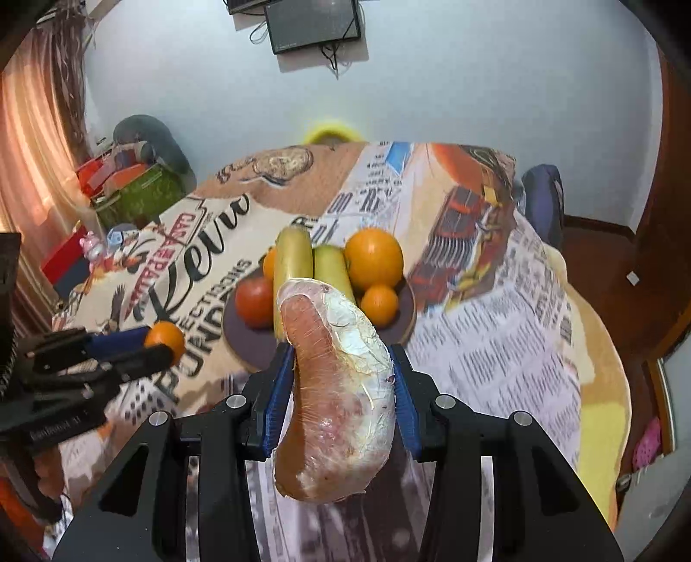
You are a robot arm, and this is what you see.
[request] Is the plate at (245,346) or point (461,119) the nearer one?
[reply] the plate at (245,346)
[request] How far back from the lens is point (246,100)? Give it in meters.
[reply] roughly 1.062 meters
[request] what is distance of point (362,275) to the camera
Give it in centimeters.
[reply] roughly 24.7 centimeters
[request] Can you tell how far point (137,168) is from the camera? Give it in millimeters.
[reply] roughly 1091 millimeters
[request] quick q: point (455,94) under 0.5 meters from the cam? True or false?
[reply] false
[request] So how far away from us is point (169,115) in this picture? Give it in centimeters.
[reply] roughly 110.7 centimeters
